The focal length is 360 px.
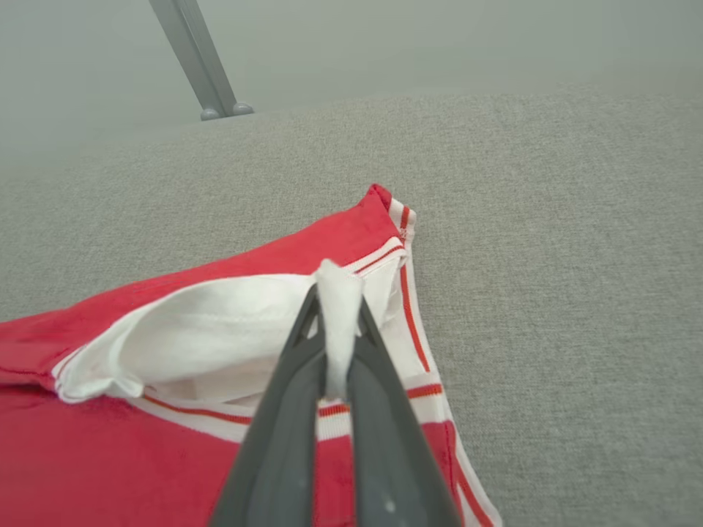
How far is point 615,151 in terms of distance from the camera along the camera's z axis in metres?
0.252

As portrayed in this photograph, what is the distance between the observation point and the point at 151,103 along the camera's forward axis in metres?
0.658

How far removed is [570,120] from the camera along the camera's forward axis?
0.918 feet

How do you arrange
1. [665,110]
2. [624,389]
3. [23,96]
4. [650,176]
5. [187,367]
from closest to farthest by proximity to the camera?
1. [187,367]
2. [624,389]
3. [650,176]
4. [665,110]
5. [23,96]

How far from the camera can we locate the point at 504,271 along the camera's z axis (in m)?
0.202

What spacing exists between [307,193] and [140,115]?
0.618m

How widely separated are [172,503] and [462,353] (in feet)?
0.470

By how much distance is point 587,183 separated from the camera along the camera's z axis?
0.235 meters

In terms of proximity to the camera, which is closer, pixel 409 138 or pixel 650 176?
pixel 650 176

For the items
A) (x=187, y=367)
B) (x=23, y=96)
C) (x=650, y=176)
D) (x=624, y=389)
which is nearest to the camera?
(x=187, y=367)

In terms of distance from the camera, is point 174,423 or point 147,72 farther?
point 147,72

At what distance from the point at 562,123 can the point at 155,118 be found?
0.702 m

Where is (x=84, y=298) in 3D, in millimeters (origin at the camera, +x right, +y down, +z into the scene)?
(-177, 23, 224)

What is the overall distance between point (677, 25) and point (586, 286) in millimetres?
614

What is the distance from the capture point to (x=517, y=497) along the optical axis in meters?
0.144

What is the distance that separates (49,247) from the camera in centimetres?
26.3

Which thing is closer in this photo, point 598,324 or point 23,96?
point 598,324

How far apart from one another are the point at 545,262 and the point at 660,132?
15.5cm

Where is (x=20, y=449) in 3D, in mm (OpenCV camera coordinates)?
(-166, 94, 162)

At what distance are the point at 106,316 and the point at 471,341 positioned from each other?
0.193m

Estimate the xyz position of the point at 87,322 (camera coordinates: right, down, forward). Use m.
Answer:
(-0.147, 0.033, 0.188)

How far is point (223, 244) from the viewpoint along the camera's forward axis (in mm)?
237

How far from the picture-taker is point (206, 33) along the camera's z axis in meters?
0.562
